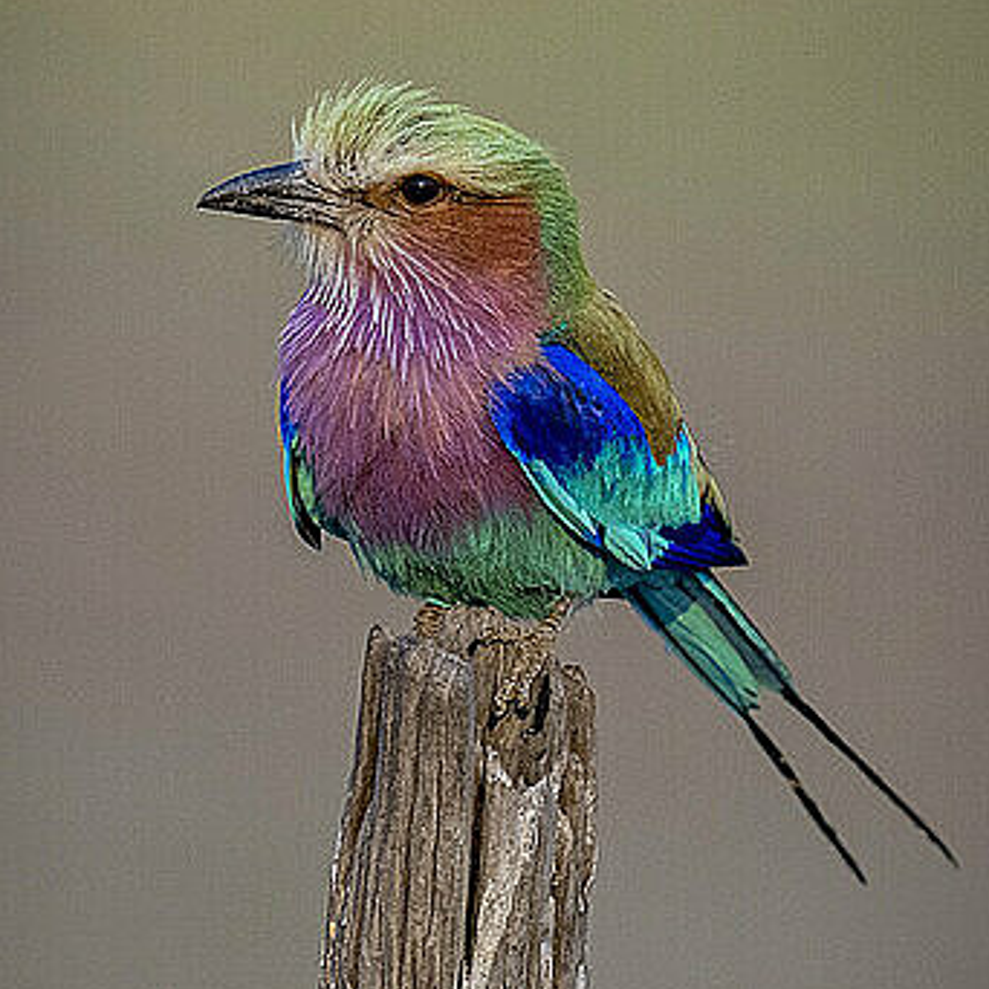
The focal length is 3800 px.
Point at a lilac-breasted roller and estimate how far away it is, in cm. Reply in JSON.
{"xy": [495, 394], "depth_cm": 109.4}
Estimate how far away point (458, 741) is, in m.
1.009
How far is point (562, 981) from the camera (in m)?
1.031
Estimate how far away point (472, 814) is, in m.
1.013
